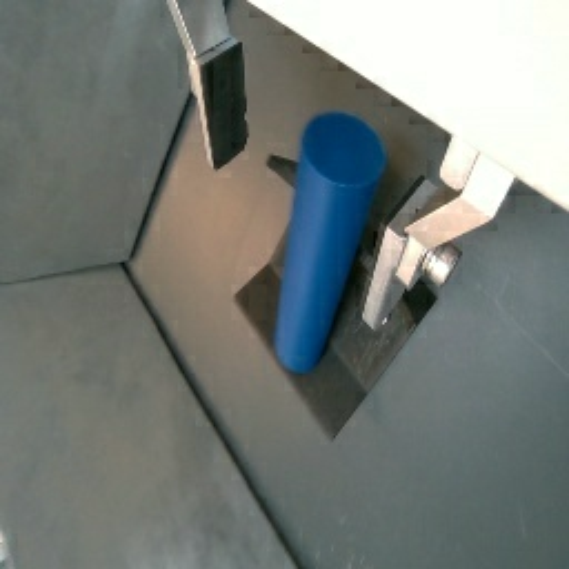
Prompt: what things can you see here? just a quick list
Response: blue cylinder, gripper fingers, grey panels, dark square patch

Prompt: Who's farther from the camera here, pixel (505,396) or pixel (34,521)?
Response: Ranking pixel (505,396) and pixel (34,521) by depth, the farther comes out as pixel (34,521).

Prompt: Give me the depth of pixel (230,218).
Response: Measured from the camera, pixel (230,218) is 34.2 centimeters away.

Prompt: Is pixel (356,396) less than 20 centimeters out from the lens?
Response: no

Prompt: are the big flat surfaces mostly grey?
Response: yes, mostly grey

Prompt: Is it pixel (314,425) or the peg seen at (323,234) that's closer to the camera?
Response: Of the peg seen at (323,234) and pixel (314,425), the one nearer the lens is the peg seen at (323,234).

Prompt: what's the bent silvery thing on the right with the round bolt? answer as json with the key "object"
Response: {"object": "gripper finger"}

